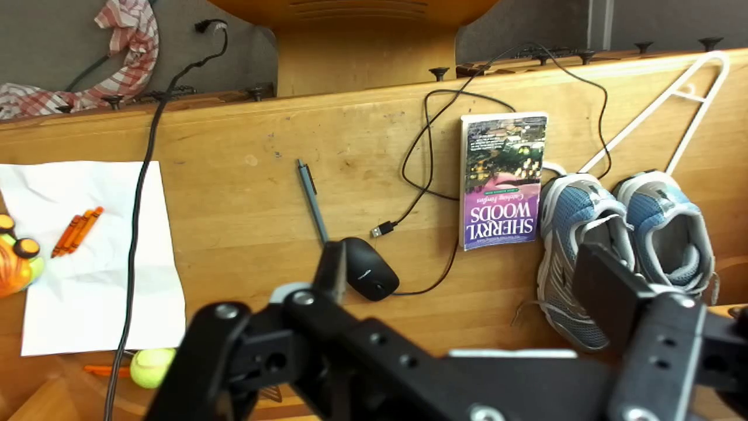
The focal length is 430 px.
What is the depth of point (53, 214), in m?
0.568
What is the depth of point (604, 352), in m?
0.621
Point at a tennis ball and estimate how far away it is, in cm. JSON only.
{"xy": [151, 366], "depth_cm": 59.8}
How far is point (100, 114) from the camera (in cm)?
53.7
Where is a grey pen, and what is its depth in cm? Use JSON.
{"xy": [311, 196], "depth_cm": 56.2}
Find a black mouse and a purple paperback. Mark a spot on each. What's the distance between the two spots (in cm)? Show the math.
Black mouse: pixel (370, 269), depth ≈ 58.3 cm
Purple paperback: pixel (503, 182), depth ≈ 53.4 cm
Gap across the image ≈ 20.3 cm
Depth gap = 58.3 - 53.4 = 4.9 cm
Straight-line distance = √(gap across the image² + depth gap²) = √(20.3² + 4.9²) = 20.9 cm
